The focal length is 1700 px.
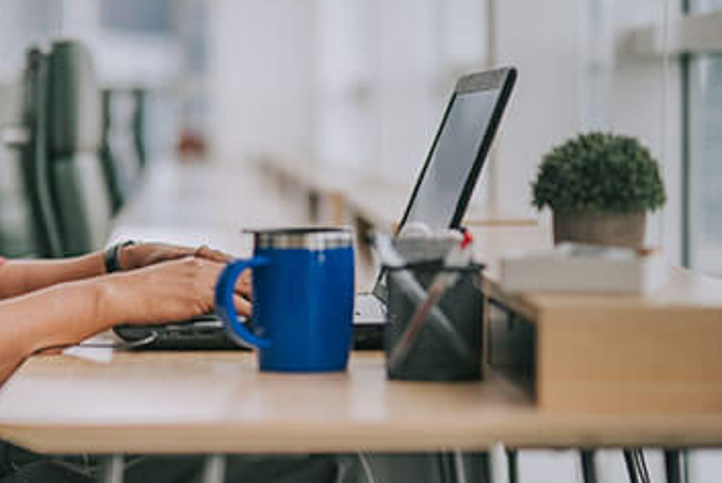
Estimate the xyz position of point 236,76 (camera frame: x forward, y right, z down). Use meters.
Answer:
(9.64, -0.71, -0.93)

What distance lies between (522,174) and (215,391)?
185 centimetres

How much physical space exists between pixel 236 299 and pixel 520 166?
1.56 m

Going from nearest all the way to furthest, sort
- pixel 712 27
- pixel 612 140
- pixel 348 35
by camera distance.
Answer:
1. pixel 612 140
2. pixel 712 27
3. pixel 348 35

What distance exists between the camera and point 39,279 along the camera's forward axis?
2.11 m

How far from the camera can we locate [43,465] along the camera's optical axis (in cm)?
164

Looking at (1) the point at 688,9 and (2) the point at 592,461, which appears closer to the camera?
(2) the point at 592,461

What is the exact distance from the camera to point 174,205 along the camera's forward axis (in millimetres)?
4936

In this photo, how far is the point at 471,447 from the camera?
4.10ft

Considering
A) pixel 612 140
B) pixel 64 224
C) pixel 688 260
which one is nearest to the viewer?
pixel 612 140

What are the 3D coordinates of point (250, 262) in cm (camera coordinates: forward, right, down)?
(141, -9, 2)

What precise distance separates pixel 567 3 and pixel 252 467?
1.75 metres

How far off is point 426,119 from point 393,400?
3.83m

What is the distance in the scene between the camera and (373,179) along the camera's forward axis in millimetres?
5154

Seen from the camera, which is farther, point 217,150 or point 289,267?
point 217,150

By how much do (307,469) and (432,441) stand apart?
408mm

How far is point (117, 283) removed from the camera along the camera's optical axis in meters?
1.60

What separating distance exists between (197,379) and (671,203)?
169 cm

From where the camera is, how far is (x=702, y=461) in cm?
361

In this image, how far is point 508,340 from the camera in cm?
150

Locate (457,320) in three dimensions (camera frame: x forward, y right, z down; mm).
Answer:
(1426, 80, 66)

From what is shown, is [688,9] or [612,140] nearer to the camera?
[612,140]

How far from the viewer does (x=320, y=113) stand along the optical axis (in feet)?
30.6
